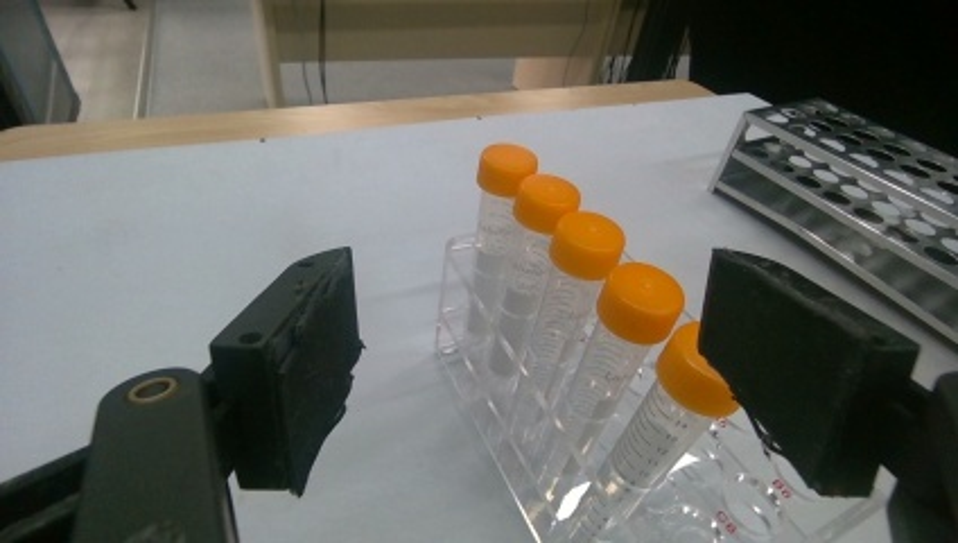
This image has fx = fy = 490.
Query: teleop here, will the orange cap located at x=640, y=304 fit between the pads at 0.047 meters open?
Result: yes
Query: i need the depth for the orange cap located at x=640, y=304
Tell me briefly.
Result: The distance between the lens and the orange cap located at x=640, y=304 is 12.2 centimeters.
